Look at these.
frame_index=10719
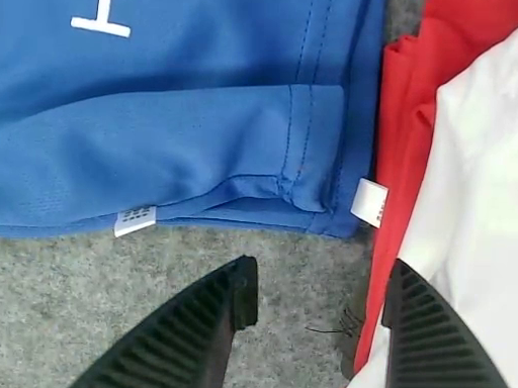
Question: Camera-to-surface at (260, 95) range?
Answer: 15.7 cm

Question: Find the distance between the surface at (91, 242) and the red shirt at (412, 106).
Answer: 13.9 cm

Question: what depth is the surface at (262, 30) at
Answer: 16.4 cm

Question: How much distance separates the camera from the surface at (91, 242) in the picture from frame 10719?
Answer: 19.7 cm

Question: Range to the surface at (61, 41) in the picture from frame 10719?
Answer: 16.9 cm

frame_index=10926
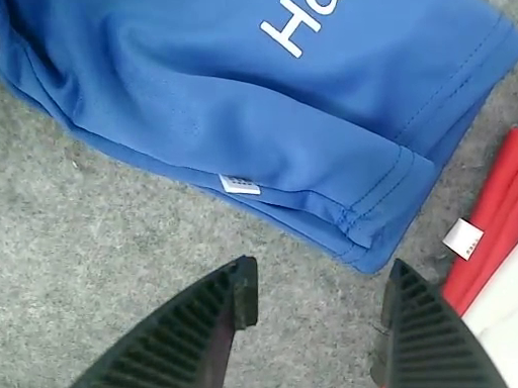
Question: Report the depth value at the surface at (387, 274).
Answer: 22.7 cm

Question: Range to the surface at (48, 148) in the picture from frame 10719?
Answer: 16.8 cm

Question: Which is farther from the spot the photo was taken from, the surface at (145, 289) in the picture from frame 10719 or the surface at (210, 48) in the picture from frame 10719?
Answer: the surface at (145, 289) in the picture from frame 10719

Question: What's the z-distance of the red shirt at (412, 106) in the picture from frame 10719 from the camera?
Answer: 14.9 cm

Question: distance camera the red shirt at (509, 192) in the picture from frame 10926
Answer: 19.7 cm

